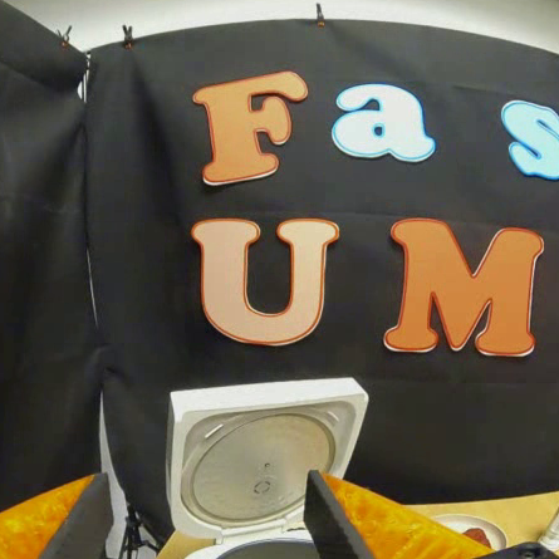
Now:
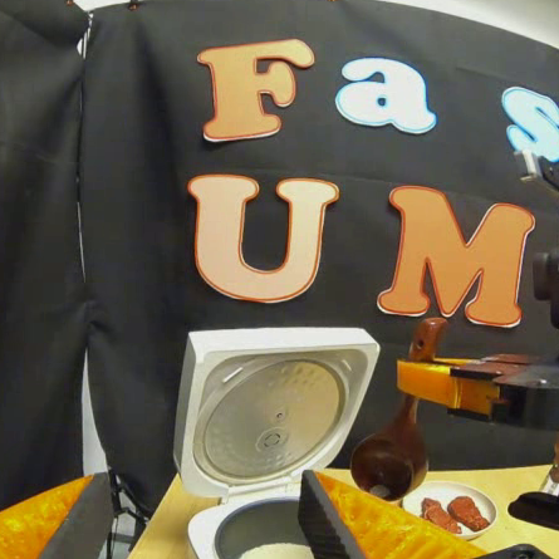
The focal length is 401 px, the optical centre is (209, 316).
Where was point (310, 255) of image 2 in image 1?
[315, 296]
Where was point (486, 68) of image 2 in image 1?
[483, 83]
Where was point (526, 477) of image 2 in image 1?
[543, 506]
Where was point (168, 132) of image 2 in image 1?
[170, 176]
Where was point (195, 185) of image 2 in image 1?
[198, 230]
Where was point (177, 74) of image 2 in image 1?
[175, 115]
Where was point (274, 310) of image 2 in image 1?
[282, 353]
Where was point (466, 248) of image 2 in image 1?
[473, 278]
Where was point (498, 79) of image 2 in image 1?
[495, 94]
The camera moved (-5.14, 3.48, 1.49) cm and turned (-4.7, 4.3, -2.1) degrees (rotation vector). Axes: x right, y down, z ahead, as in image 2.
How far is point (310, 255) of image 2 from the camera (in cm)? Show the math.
Same point in image 1: (315, 296)
Lens distortion: too large to triangulate
Depth by eye ≈ 82.5 cm
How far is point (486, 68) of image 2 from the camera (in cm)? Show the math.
Same point in image 1: (483, 83)
Lens distortion: too large to triangulate
Depth by eye ≈ 64.2 cm
